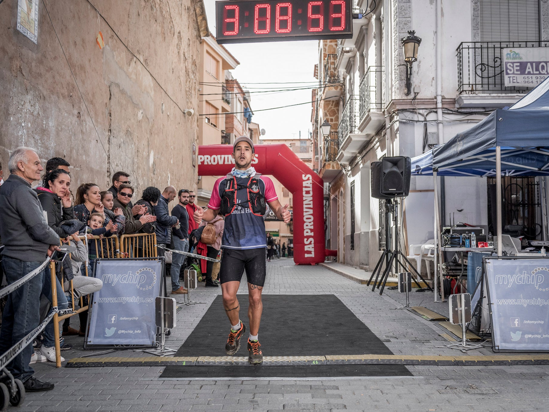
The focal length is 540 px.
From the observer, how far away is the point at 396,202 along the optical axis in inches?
444

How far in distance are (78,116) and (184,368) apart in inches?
242

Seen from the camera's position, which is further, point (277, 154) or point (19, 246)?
point (277, 154)

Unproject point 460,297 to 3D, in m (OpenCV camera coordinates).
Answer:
(1.86, 0.91, 5.40)

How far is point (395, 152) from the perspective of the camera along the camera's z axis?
13397mm

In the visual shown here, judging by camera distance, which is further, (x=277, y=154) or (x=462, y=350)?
(x=277, y=154)

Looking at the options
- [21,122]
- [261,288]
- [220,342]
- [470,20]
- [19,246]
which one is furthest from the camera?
[470,20]

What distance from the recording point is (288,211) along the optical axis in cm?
487

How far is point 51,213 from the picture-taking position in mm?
4746

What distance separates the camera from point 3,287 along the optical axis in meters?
5.33

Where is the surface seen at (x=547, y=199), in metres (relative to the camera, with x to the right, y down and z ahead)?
(5.96, -0.13, 11.85)

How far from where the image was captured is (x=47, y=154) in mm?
8141

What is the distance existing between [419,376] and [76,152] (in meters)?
7.09

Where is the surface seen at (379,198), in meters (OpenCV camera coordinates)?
(2.07, -0.15, 10.70)

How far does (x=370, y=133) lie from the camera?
1632 centimetres

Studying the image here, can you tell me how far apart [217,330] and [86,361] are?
1.84 metres

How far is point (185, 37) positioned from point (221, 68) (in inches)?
778

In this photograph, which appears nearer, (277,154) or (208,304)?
(208,304)

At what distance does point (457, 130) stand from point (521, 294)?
26.2ft

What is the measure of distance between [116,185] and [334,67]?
19.5 metres

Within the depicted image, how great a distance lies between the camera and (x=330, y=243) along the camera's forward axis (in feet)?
99.5

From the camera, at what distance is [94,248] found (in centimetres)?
625

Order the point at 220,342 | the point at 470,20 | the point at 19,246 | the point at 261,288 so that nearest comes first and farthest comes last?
1. the point at 19,246
2. the point at 261,288
3. the point at 220,342
4. the point at 470,20
